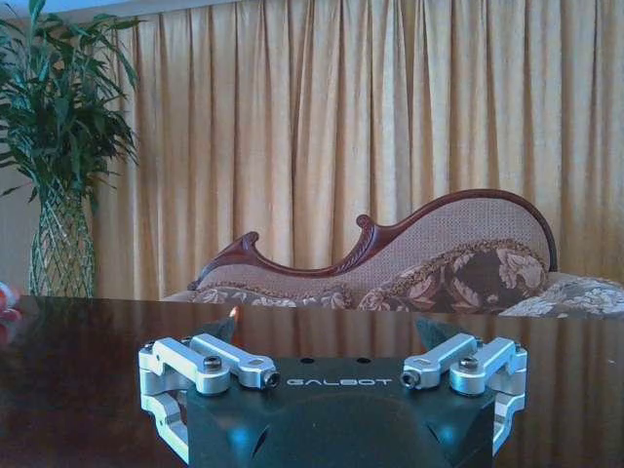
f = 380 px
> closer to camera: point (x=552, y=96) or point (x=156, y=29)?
point (x=552, y=96)
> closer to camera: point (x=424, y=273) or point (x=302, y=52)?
point (x=424, y=273)
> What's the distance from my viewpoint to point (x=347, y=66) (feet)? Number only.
7.5
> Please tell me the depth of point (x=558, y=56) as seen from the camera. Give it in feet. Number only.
6.8
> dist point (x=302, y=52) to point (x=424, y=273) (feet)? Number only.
5.3
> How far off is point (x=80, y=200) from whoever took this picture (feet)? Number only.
6.7
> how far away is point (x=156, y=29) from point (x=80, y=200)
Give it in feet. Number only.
4.3
